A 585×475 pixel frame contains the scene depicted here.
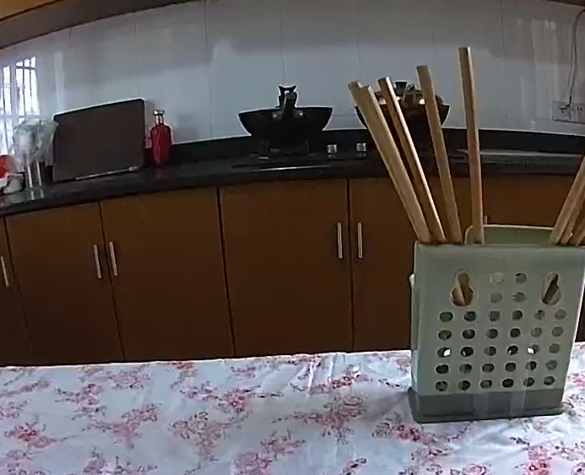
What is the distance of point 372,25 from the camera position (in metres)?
1.972

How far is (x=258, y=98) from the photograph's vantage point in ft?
6.713

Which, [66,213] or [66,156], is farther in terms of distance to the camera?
[66,156]

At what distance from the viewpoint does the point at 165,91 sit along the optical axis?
2059 mm

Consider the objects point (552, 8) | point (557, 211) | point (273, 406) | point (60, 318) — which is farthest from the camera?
point (552, 8)

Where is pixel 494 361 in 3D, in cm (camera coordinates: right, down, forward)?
(15.4, 9.1, 36.6)

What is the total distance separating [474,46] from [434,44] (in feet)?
0.557

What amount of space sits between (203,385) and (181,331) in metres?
1.193

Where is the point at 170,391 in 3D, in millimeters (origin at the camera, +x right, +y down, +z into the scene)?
(-117, 139, 462)

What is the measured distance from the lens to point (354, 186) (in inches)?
59.69

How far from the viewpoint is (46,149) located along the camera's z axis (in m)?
2.041

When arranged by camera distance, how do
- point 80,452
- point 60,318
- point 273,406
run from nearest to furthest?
1. point 80,452
2. point 273,406
3. point 60,318

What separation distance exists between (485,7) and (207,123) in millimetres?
1240

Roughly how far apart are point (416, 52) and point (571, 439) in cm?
190.4

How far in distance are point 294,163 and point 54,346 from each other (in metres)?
1.020

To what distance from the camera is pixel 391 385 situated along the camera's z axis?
0.442m

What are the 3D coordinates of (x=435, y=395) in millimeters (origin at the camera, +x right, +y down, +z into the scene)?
(110, 120, 377)

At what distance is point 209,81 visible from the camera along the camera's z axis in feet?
6.699

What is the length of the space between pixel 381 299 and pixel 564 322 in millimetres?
1229

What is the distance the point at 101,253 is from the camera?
1.586 meters

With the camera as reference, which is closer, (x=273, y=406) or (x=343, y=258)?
(x=273, y=406)

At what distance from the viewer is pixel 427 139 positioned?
1732mm
